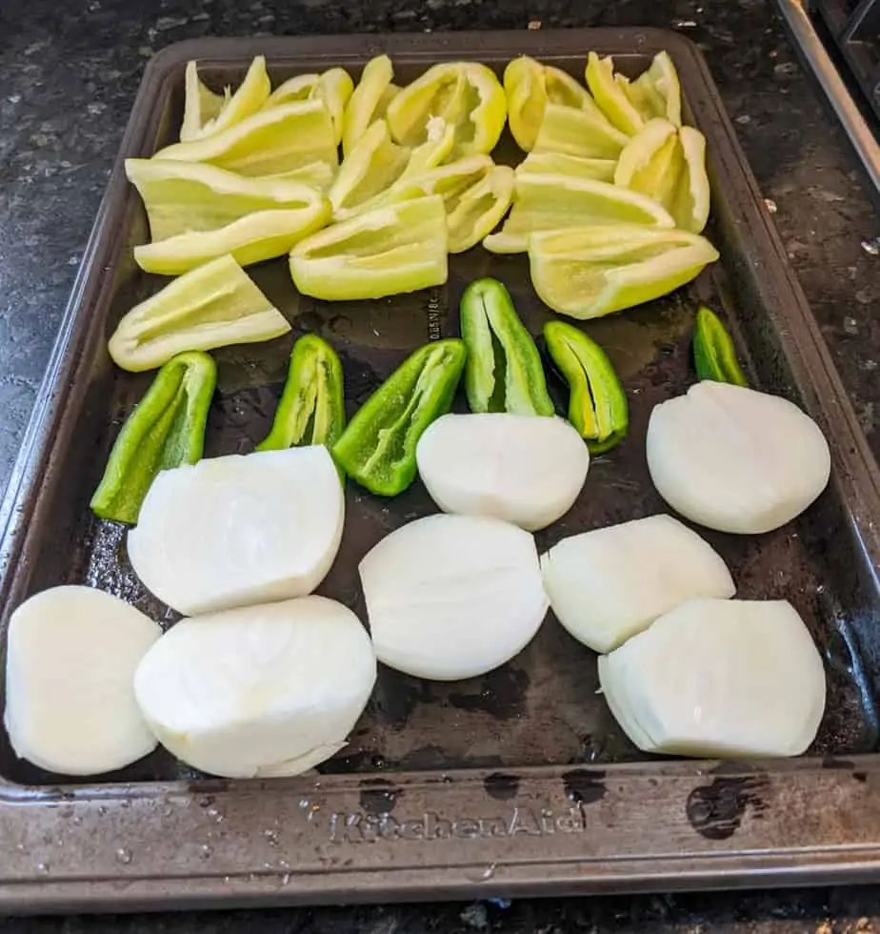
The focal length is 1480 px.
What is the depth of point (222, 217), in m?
0.678
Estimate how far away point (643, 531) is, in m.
0.564
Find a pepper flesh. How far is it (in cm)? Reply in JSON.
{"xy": [157, 435], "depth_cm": 60.6}
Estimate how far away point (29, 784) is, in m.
0.510
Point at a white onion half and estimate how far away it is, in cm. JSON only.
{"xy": [258, 686], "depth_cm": 51.1}
